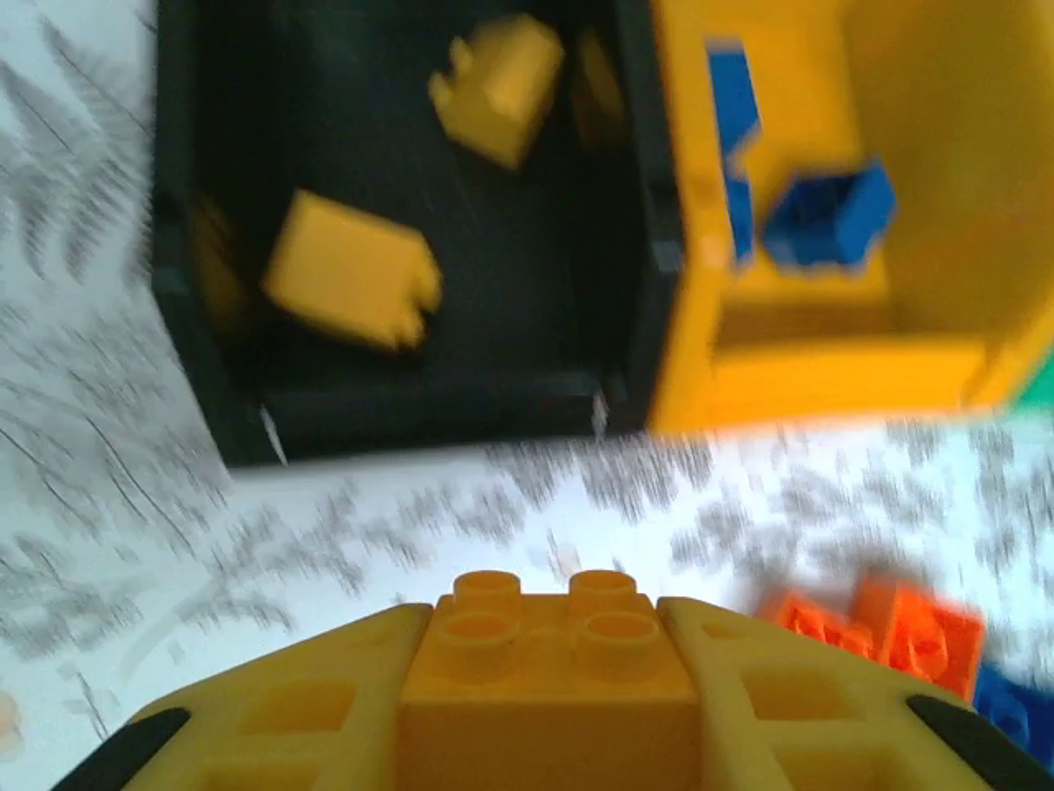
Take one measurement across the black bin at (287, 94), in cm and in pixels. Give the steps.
Real span: about 11.7 cm
Opposite edges: (153, 233), (680, 233)
Span in pixels = 680 - 153 = 527 px
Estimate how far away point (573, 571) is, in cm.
21.3
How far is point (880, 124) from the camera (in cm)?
24.0
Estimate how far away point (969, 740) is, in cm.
5.6
